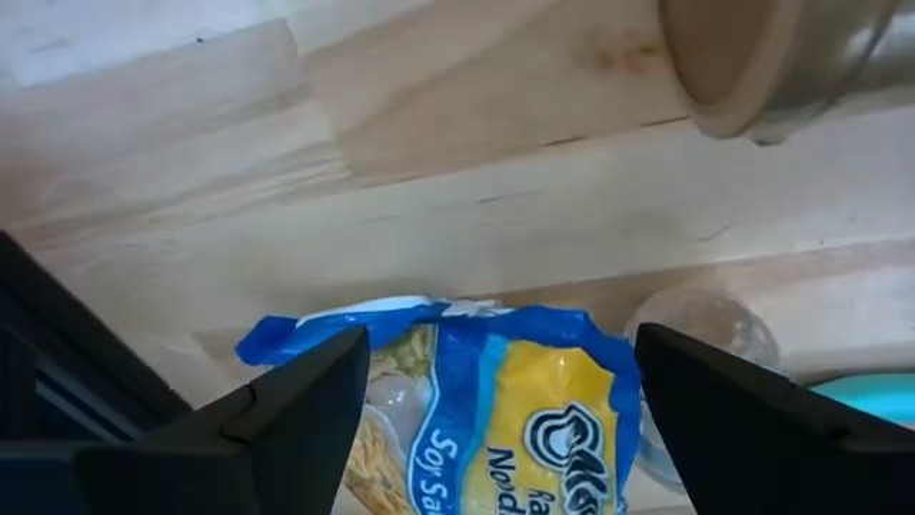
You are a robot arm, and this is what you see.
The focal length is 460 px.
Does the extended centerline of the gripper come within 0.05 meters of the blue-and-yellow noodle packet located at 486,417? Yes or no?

yes

